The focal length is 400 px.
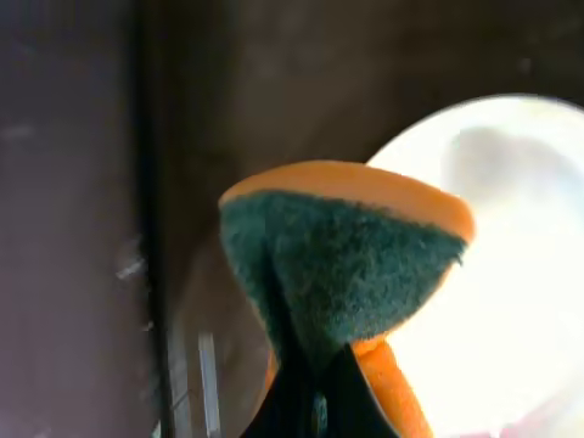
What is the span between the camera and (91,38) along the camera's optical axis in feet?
0.509

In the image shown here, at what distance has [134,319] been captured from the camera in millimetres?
173

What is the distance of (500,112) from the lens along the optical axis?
17.3cm

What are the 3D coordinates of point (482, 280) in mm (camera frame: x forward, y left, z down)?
(192, -96, 31)

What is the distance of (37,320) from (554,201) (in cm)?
24.2

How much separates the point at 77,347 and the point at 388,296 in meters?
0.144

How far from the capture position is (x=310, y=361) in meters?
0.085

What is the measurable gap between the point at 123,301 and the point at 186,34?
113mm

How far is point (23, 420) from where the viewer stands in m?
0.176

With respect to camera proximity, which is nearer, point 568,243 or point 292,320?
point 292,320

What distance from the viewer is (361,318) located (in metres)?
0.089

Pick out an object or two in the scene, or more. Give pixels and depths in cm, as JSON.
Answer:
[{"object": "green-orange sponge", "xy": [342, 263], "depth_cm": 8.6}]

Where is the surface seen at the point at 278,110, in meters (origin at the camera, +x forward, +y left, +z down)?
(0.172, 0.006, -0.047)

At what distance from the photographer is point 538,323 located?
19.9cm

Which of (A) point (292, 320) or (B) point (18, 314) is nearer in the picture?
(A) point (292, 320)

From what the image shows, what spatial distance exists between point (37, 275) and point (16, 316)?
19 millimetres

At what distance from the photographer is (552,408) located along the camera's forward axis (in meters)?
0.204
